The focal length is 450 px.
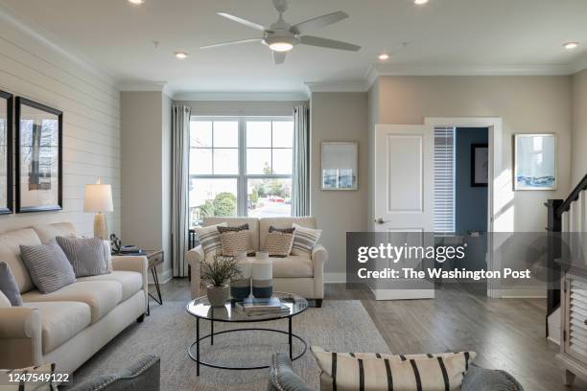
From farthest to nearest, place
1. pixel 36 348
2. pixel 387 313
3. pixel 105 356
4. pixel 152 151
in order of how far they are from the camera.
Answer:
pixel 152 151, pixel 387 313, pixel 105 356, pixel 36 348

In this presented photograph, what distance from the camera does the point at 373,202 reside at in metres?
5.61

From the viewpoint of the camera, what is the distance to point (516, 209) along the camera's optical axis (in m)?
5.38

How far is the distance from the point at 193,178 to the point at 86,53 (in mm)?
2446

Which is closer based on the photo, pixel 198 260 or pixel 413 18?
pixel 413 18

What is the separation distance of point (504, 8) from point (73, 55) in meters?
4.19

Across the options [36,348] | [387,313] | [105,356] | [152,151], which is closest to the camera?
[36,348]

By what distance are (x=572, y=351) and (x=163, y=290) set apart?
14.6ft

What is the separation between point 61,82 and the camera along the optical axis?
182 inches

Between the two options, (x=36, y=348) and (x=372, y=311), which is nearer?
(x=36, y=348)

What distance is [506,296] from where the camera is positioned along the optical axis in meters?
5.30

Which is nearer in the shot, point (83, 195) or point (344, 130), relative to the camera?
point (83, 195)

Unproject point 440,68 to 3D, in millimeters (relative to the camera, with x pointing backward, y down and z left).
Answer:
(-5305, -1495, -1732)

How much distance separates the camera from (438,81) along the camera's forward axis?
538 centimetres

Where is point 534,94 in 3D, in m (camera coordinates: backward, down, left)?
(-5.38, -1.21, -2.88)

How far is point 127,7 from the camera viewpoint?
11.8ft

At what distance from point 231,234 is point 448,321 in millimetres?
2555

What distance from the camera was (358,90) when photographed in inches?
246

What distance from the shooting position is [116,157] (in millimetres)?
6055

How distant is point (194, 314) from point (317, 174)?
348cm

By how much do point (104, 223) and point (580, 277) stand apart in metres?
4.21

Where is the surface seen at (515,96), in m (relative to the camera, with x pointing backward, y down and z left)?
(-5.38, -1.18, -2.65)

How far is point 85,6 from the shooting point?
3.58m
